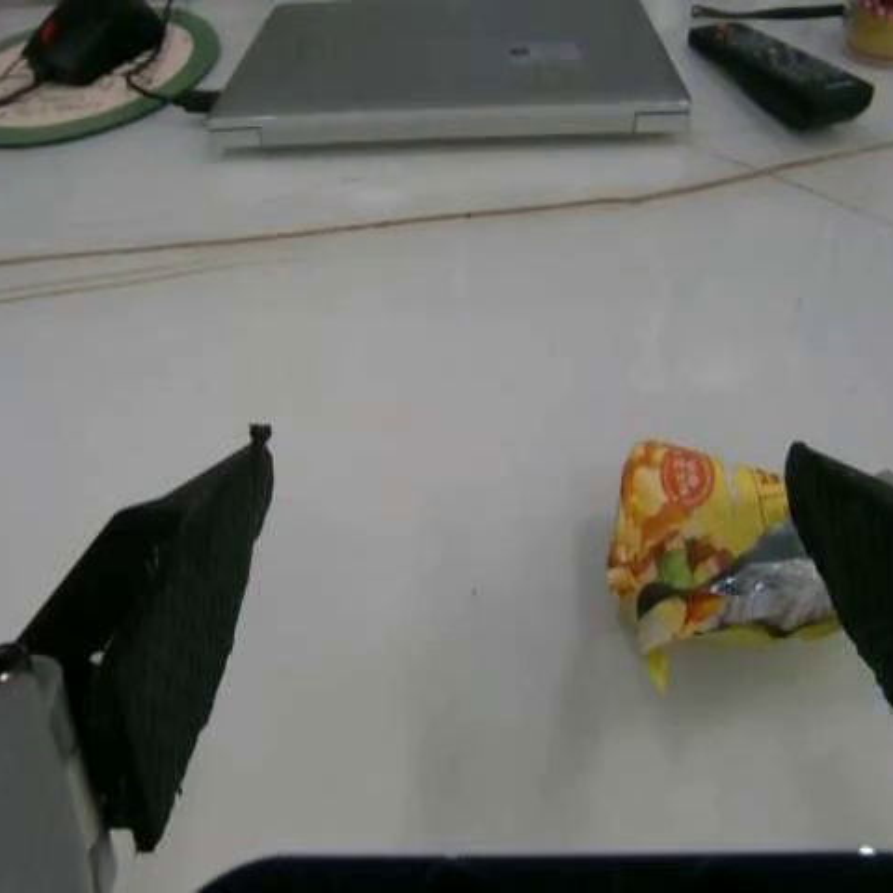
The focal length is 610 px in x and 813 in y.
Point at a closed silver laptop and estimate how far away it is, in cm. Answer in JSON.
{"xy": [454, 67], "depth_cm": 42.0}
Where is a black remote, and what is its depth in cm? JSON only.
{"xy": [787, 71], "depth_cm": 39.4}
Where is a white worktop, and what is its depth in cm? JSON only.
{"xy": [436, 335], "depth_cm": 29.3}
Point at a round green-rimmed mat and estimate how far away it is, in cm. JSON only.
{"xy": [28, 112], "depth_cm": 44.6}
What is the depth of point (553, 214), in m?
0.349
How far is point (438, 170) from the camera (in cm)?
37.9
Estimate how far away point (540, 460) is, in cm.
24.9
